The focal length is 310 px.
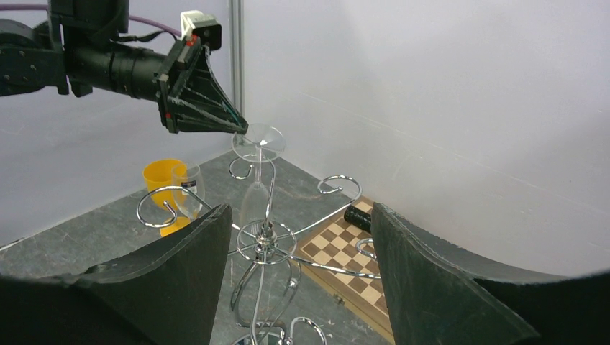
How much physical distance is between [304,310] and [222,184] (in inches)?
17.17

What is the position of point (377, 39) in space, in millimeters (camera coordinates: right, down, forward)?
(160, -292, 671)

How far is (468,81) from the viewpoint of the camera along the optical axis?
59.0 centimetres

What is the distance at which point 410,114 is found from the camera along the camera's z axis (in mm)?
687

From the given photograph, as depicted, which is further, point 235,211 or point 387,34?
point 235,211

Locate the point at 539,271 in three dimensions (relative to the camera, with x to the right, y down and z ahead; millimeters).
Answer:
(488, 202, 634)

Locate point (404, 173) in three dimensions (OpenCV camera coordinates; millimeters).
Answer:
(245, 0, 752)

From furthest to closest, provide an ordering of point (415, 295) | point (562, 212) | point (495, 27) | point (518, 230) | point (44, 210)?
point (44, 210) → point (518, 230) → point (562, 212) → point (495, 27) → point (415, 295)

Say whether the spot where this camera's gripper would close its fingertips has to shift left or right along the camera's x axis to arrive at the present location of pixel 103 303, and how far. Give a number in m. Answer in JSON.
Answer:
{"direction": "left", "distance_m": 0.034}

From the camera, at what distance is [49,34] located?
315mm

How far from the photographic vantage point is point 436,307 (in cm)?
7.7

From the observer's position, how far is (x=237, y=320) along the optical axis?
48.7cm

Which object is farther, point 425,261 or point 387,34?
point 387,34

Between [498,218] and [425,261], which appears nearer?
[425,261]

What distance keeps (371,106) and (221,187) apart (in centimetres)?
45.5

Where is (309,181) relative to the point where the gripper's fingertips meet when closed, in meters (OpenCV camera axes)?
(0.019, 0.006, 0.772)

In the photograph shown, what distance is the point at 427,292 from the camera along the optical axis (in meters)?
0.082

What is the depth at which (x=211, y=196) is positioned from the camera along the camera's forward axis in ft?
2.715

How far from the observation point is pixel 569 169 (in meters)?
0.540

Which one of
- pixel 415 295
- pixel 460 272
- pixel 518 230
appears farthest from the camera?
pixel 518 230

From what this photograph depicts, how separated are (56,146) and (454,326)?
0.860m

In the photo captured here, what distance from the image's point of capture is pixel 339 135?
2.738ft

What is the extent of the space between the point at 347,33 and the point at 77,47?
54.5cm

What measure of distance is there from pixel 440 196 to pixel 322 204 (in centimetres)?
29.6

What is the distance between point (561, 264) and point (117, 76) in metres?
0.811

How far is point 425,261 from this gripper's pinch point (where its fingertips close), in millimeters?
75

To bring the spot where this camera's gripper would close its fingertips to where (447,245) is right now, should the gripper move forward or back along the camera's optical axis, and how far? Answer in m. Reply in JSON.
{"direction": "back", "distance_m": 0.057}
